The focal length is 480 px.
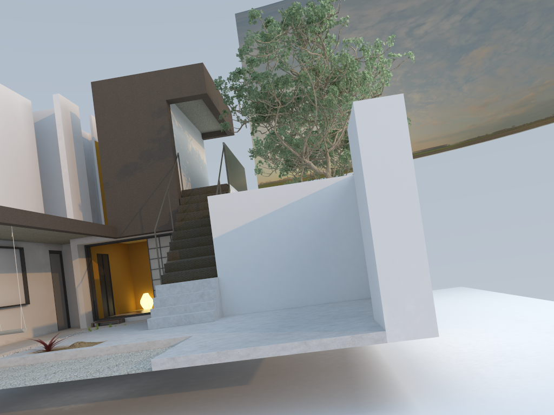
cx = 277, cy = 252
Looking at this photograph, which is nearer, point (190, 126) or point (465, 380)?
point (465, 380)

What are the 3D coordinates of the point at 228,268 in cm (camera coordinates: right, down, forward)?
(-89, 29, 879)

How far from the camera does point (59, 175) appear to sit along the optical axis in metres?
12.6

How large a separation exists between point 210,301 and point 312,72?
18.1ft

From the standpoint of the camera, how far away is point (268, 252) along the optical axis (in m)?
8.73

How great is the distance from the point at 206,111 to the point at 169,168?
2.55 metres

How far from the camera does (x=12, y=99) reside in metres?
11.2

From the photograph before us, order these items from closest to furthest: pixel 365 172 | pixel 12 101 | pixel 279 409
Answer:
pixel 365 172 < pixel 279 409 < pixel 12 101

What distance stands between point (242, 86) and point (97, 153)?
5.63m

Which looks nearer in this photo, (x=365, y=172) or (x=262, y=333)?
(x=365, y=172)

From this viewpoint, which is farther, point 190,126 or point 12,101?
point 190,126

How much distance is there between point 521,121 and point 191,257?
596 inches

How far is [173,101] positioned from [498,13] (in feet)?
47.8

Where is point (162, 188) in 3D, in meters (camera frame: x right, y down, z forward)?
(-2.68, -1.49, 11.14)

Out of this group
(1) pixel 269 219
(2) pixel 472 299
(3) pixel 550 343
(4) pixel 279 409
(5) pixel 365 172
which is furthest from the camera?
(2) pixel 472 299

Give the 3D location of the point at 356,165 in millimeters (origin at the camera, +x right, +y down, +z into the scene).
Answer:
(858, -942, 5169)

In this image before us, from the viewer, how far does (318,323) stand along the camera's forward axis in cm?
586

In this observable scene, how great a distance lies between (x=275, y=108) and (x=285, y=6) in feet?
50.2

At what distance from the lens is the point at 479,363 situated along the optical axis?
5.86 metres

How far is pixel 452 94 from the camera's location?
789 inches

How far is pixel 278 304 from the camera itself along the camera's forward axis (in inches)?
342

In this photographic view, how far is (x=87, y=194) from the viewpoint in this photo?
494 inches

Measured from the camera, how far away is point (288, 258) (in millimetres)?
8700
